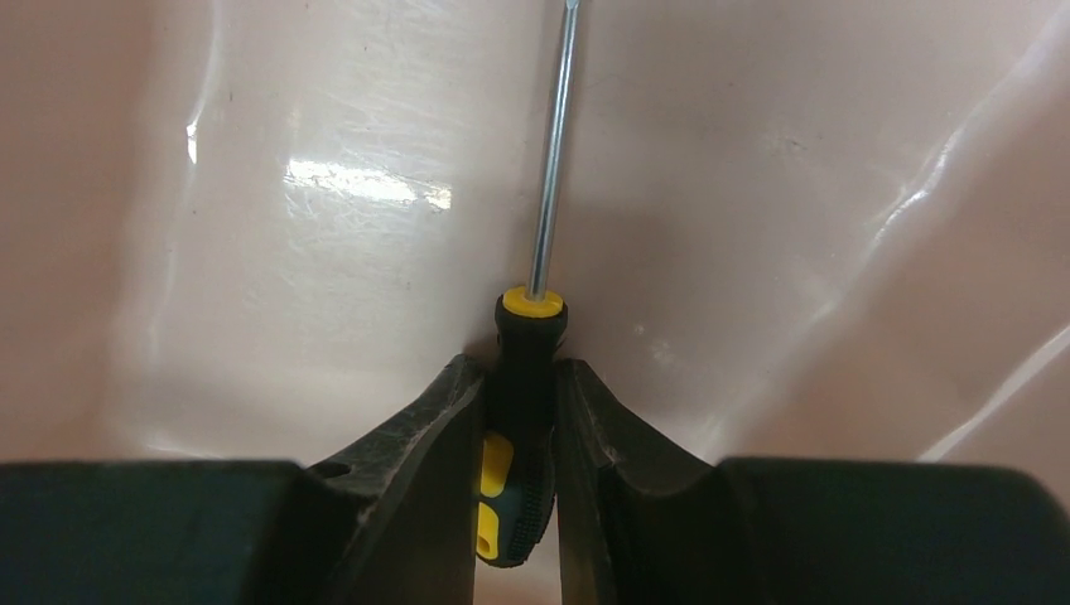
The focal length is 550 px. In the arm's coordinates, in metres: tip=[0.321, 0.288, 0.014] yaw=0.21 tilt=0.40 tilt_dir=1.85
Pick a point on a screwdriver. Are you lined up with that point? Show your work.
Screwdriver: at (529, 309)
Spot straight below the gripper: (519, 368)
Gap right in the picture ~ 0.003 m
Gap up in the picture ~ 0.025 m
Picture right, in the arm's axes = (cos(yaw), sin(yaw)) = (cos(0.21), sin(0.21)) = (0.978, 0.208)
Picture up, in the arm's axes = (-sin(yaw), cos(yaw)) = (-0.208, 0.978)
Move = gap right * picture right + gap up * picture up = 0.003 * (0.978, 0.208) + 0.025 * (-0.208, 0.978) = (-0.002, 0.025) m
Target = tip + move = (0.321, 0.288) + (-0.002, 0.025) = (0.319, 0.313) m
Distance to move = sqrt((-0.002)**2 + 0.025**2) = 0.025 m
Lined up (within 0.02 m)? 0.025 >= 0.02, so no
